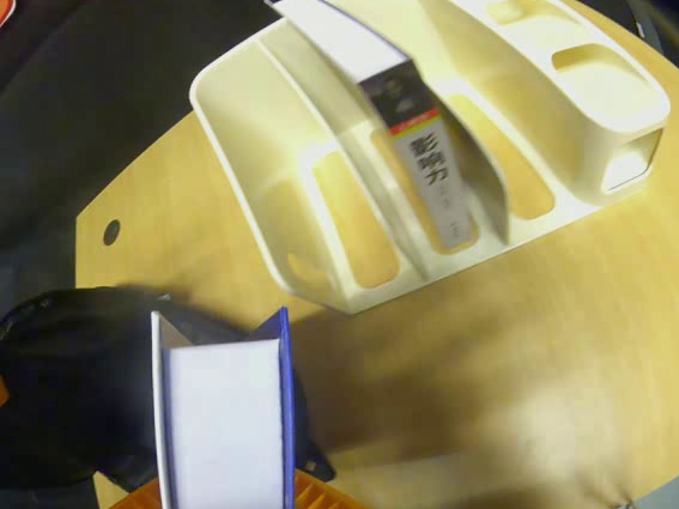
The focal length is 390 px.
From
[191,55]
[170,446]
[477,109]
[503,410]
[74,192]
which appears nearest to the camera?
[170,446]

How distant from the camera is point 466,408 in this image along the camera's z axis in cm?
30.7

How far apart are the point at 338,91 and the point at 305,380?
344 mm

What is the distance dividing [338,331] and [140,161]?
1.788 ft

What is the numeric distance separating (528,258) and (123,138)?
0.649 meters

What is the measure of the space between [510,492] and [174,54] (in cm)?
72.0

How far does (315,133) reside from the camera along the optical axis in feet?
1.379

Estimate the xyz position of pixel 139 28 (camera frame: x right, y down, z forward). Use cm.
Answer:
(-22.5, -36.6, 38.7)

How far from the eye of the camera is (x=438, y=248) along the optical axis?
36.5cm

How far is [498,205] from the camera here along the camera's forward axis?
29.6 centimetres

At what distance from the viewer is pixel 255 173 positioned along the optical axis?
1.097ft

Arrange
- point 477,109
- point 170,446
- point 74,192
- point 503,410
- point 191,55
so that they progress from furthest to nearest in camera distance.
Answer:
point 74,192 → point 191,55 → point 477,109 → point 503,410 → point 170,446

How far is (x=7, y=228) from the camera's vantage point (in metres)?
0.612

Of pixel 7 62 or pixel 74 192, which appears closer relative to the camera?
pixel 7 62

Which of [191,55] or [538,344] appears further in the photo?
[191,55]

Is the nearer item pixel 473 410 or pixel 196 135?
pixel 473 410

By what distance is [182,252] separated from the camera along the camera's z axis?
52.0cm

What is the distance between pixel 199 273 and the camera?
49.3 centimetres

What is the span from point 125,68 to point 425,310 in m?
0.536

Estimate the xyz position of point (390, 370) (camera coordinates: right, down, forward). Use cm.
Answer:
(5.4, 12.0, 34.9)

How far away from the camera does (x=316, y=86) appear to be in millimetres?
363

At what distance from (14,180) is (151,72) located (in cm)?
35.0

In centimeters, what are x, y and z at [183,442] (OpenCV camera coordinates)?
(-4.1, 6.0, 8.9)
